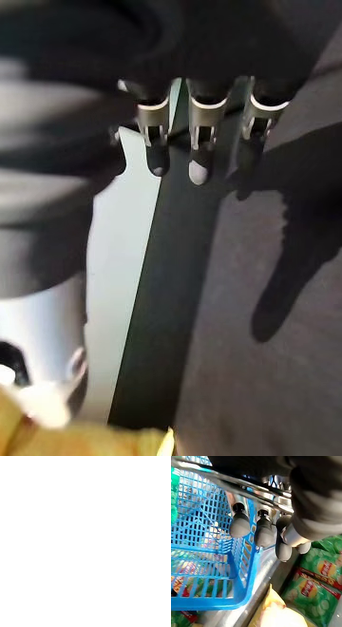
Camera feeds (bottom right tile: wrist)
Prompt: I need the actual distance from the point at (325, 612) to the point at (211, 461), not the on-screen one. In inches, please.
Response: Roughly 21 in.

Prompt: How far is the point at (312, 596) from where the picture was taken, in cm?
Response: About 47 cm from the camera.

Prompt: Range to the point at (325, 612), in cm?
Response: I'd say 44 cm.

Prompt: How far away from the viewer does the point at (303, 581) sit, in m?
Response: I'd estimate 0.50 m.

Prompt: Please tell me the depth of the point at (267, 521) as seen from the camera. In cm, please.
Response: Around 13 cm.

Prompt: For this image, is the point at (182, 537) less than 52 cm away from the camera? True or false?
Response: True.

